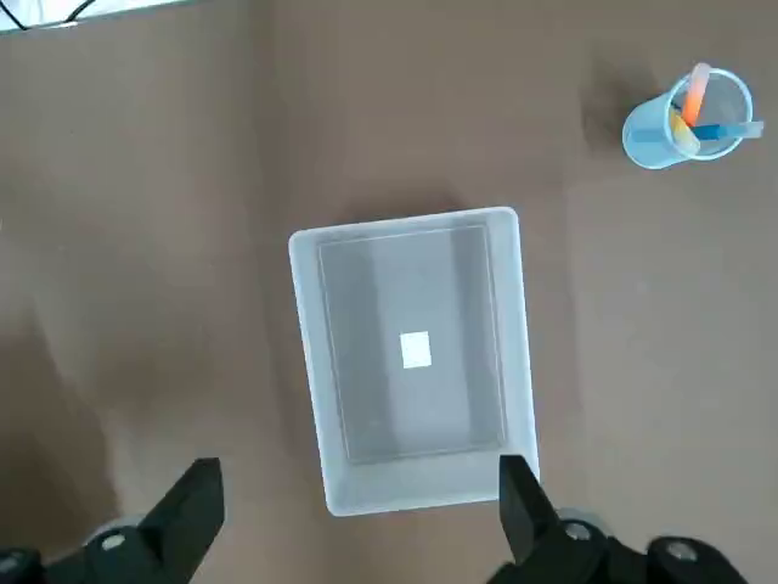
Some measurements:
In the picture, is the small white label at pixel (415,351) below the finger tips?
No

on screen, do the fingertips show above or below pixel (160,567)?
Above

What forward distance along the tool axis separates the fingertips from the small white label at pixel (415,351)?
Approx. 44.2 centimetres

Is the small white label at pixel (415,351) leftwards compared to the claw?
No

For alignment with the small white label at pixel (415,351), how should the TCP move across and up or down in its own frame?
Right by 3.8 centimetres, down by 7.0 centimetres

